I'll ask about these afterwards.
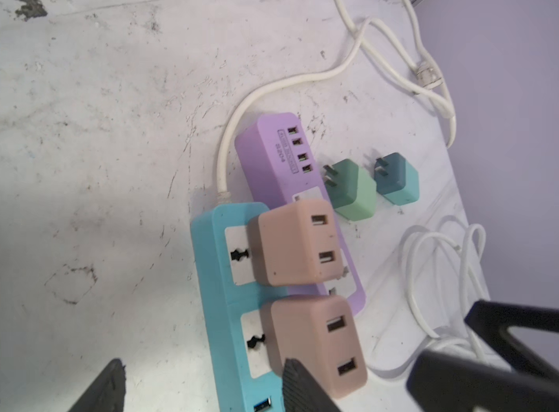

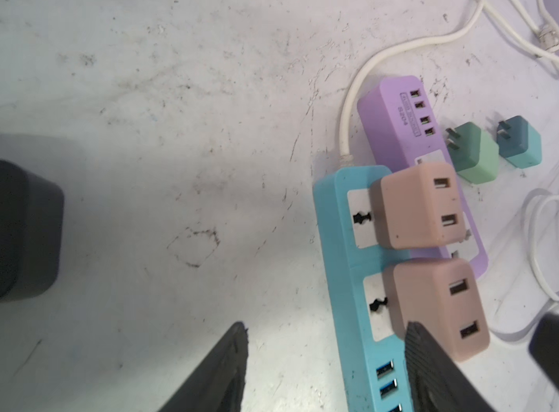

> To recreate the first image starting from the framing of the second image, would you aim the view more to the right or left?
right
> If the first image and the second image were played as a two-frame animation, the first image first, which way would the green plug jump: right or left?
right
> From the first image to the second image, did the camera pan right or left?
left
